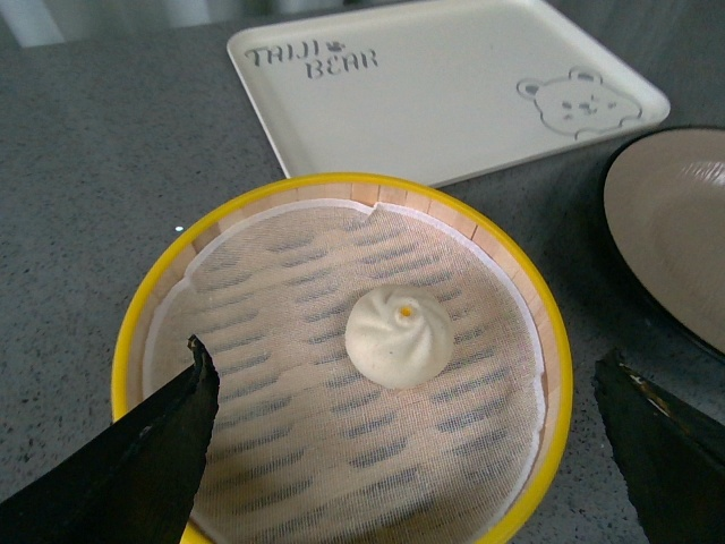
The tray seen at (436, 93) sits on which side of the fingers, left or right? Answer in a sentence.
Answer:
To line up with the tray seen at (436, 93), the gripper must shift right.
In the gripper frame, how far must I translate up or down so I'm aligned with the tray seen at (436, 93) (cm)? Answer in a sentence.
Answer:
In the gripper frame, the tray seen at (436, 93)'s up/down displacement from the approach line is 0.4 centimetres up.
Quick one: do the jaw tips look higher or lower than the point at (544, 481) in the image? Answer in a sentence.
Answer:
The jaw tips are higher in the image.
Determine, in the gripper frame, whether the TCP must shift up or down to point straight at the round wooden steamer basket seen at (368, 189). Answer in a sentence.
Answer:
For pointing at the round wooden steamer basket seen at (368, 189), the required vertical shift in the gripper's own frame is down.
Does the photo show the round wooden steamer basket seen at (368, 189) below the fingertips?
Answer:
No.
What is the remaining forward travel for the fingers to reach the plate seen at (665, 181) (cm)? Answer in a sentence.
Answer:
The approach-axis offset between the TCP and the plate seen at (665, 181) is 26.1 centimetres.
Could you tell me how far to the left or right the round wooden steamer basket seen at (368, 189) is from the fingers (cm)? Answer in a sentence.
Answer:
To be in line with the round wooden steamer basket, the fingertips should slide 0.4 centimetres left.
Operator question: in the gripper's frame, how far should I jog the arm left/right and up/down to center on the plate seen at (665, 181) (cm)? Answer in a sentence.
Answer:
Aligning the claw with the plate seen at (665, 181) in the gripper's frame takes 22.8 centimetres right and 4.0 centimetres down.
